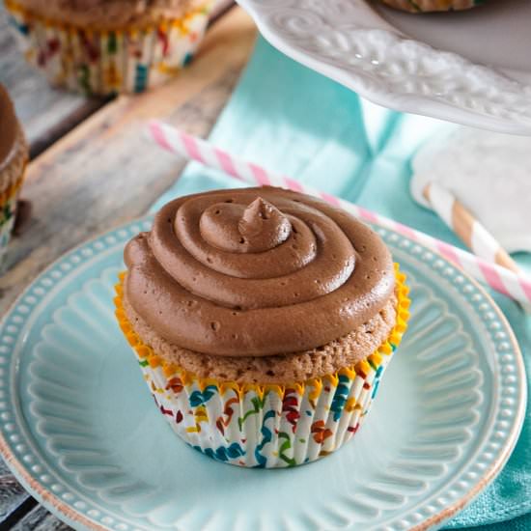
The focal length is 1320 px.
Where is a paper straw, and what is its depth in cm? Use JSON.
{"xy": [467, 227], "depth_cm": 41.0}
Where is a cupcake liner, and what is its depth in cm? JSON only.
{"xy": [265, 406], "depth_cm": 31.7}
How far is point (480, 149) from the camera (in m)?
0.44
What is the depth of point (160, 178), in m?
0.45
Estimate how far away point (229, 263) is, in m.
0.31
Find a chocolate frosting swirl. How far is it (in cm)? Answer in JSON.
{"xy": [256, 272], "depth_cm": 31.1}
